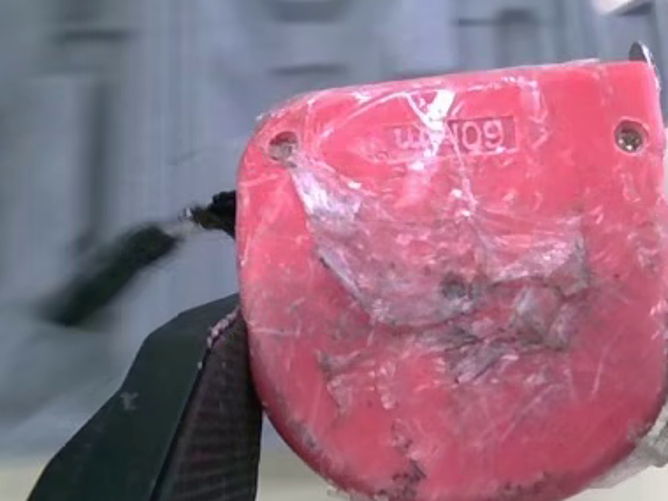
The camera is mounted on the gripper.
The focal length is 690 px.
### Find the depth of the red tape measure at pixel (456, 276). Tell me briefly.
8.5 centimeters from the camera.

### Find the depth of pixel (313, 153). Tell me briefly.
9.2 centimeters from the camera.

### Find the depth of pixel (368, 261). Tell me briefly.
8.8 centimeters from the camera.

